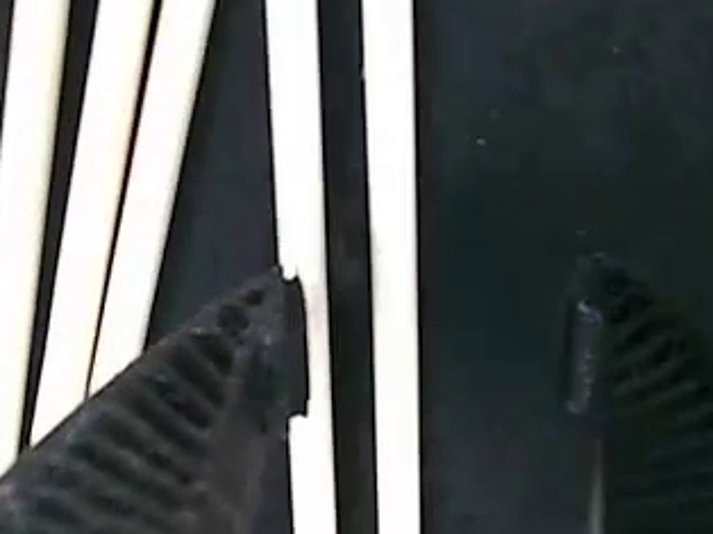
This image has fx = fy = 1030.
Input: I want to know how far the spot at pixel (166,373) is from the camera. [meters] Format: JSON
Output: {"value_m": 0.112}
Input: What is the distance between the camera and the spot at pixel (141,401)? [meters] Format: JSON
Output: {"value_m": 0.109}
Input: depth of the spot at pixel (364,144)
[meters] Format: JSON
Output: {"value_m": 0.134}
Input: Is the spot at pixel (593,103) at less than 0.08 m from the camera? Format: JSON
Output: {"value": false}
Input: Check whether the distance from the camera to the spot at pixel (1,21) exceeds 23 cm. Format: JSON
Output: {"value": false}
